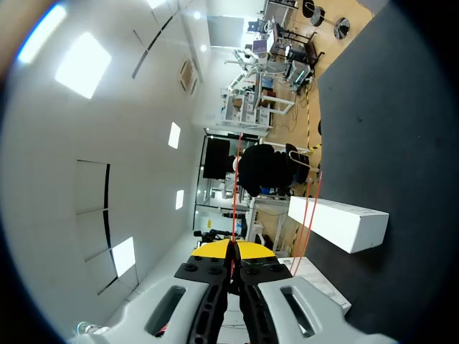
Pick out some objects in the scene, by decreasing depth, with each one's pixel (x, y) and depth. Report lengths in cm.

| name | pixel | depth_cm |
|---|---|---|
| white desk | [289, 104] | 261.4 |
| computer monitor | [217, 151] | 219.5 |
| white desk | [280, 207] | 193.3 |
| white cardboard box | [306, 270] | 34.4 |

